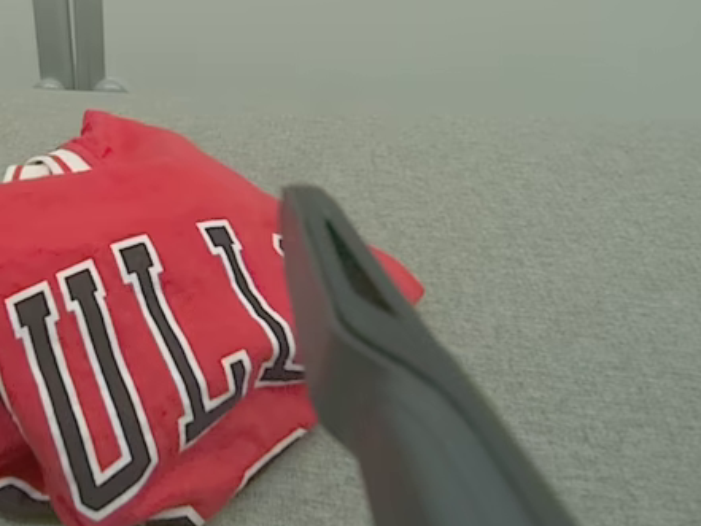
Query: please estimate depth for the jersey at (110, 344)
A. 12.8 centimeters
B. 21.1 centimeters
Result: B
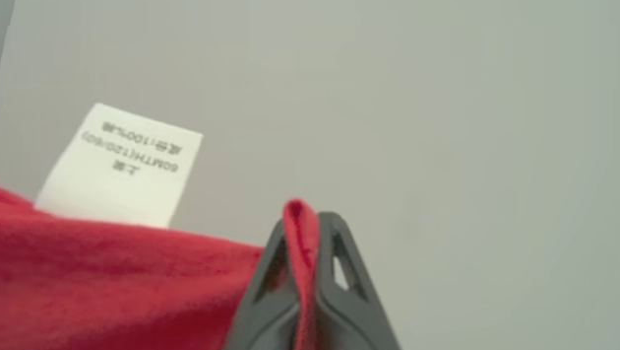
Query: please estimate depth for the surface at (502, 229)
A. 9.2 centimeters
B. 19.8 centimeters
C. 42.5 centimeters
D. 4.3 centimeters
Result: C
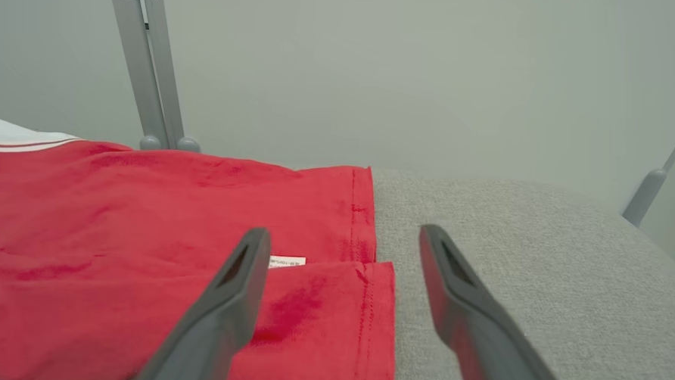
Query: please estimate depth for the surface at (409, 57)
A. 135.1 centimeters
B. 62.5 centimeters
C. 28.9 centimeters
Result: B
